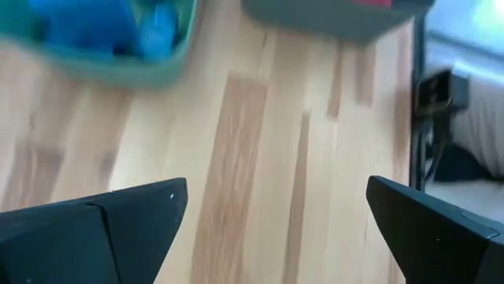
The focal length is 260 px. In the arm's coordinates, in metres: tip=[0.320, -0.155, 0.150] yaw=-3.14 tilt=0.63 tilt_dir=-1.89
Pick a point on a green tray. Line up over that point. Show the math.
Green tray: at (128, 72)
Going straight down, the gripper lands at: (230, 200)
Error right in the image ≈ -0.091 m
Error up in the image ≈ 0.094 m
Image right, in the arm's axes = (cos(yaw), sin(yaw)) = (cos(-3.14), sin(-3.14)) = (-1.000, -0.002)
Image up, in the arm's axes = (-sin(yaw), cos(yaw)) = (0.002, -1.000)
Move = error right × image right + error up × image up = -0.091 × (-1.000, -0.002) + 0.094 × (0.002, -1.000) = (0.091, -0.094) m
New position = tip + move = (0.320, -0.155) + (0.091, -0.094) = (0.411, -0.249) m
Distance to move = √(0.091² + (-0.094)²) = 0.131 m
Already lined up (within 0.02 m)? 0.131 ≥ 0.02, so no
